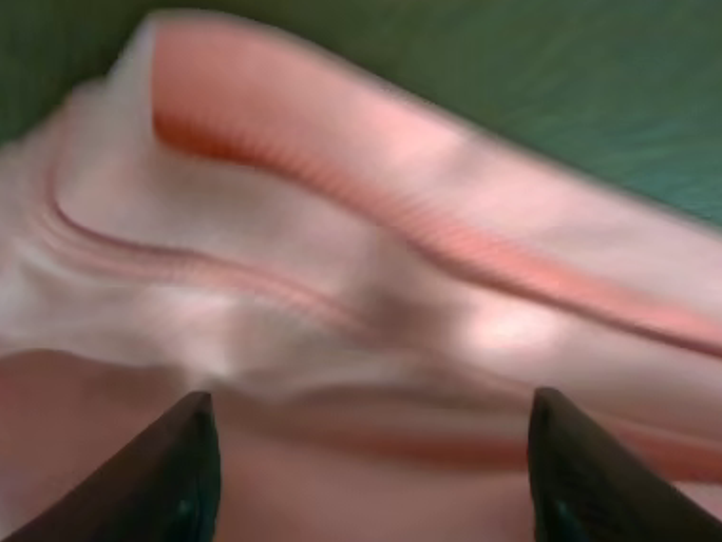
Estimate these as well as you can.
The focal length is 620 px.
left-right and up-down from the gripper axis to the pink fabric @ 251,234	18mm left, 28mm up
forward gap from the fingertips along the tool axis to the pink fabric @ 251,234	10mm
